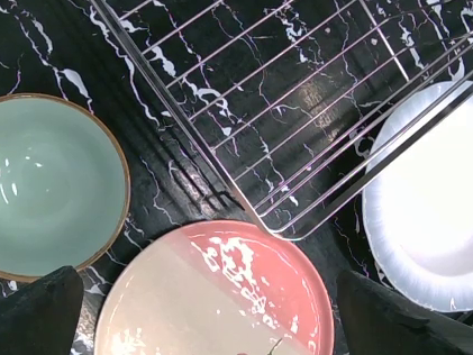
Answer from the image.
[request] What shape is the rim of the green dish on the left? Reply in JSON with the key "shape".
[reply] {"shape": "round"}
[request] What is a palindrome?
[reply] A palindrome is a word or phrase that reads the same forwards and backwards, such as "level".
[request] Along the approach direction, how far must the gripper still advance to reach the pale green bowl near (29, 185), in cm? Round it. Reply in plain English.
[reply] The along-axis distance from the fingertips to the pale green bowl near (29, 185) works out to 14 cm.
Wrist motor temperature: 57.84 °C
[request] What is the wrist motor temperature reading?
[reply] 57.84 °C
[request] What's the distance to the pink-and-cream plate near (215, 339) from the camera position, in cm? Round it. Reply in plain English.
[reply] The distance from the camera to the pink-and-cream plate near (215, 339) is 38 cm.
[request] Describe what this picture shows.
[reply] A metal wire rack and several round dishes sit on a black marble-patterned surface, with dark gripper fingers at the lower corners.
[request] Is the pale green bowl near (29, 185) left or right of the robot hand? Reply in plain English.
[reply] Relative to the gripper, the pale green bowl near (29, 185) is on the left.
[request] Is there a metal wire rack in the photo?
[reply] Yes, there is.
